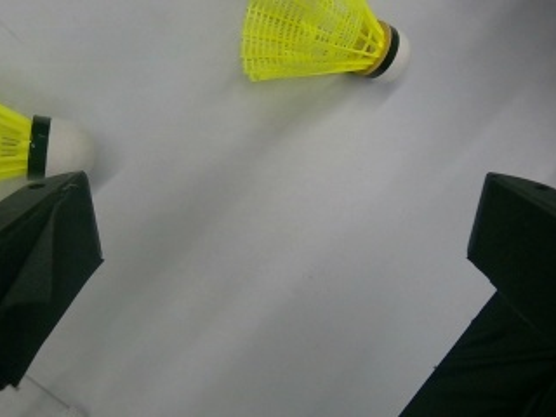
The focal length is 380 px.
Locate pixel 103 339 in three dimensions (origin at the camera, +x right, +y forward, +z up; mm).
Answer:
(-81, 171, -61)

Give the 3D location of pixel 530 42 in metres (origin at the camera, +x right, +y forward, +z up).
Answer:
(0.156, 0.235, 0.103)

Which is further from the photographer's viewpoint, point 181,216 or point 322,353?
point 322,353

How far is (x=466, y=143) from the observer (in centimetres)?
22.5

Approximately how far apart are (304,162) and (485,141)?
0.382ft

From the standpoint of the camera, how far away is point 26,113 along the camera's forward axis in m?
0.16

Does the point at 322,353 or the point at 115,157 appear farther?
the point at 322,353

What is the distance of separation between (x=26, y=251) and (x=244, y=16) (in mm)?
161

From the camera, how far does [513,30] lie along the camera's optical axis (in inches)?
9.10

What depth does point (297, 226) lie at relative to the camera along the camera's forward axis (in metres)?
0.20

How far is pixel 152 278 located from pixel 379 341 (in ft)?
0.43

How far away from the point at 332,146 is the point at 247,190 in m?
0.05

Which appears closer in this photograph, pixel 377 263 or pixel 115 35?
pixel 115 35

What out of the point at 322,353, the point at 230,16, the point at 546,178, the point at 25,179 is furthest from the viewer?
the point at 546,178

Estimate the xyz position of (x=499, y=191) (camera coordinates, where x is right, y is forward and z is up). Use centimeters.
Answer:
(4.8, 8.3, 0.4)

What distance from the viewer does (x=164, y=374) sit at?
180mm

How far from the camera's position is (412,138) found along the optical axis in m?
0.21

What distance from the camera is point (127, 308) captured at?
6.85 inches

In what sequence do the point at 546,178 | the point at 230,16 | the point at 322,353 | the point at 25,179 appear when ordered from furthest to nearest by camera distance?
the point at 546,178 > the point at 322,353 > the point at 230,16 > the point at 25,179

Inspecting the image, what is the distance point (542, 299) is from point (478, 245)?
0.74 inches

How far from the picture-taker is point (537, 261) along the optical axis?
7.4 centimetres

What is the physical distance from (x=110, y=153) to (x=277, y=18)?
0.10 meters

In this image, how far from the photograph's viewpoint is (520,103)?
0.771ft
